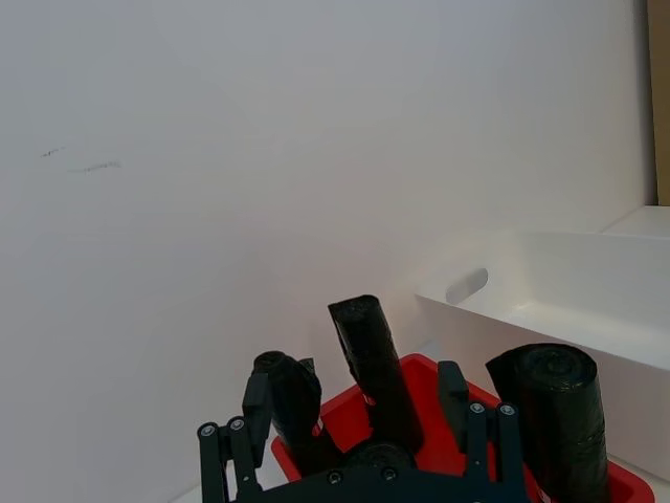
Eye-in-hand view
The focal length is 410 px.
the surface at column 537, row 401 camera depth (cm)	21.6
the surface at column 140, row 145 camera depth (cm)	38.9
the surface at column 272, row 179 camera depth (cm)	45.0
the surface at column 456, row 346 camera depth (cm)	44.6
